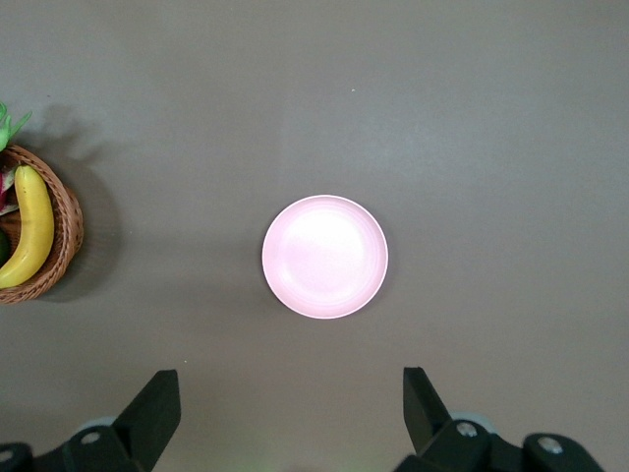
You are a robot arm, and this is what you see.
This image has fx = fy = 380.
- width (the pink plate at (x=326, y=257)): 7.8in
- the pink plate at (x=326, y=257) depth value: 24.1in
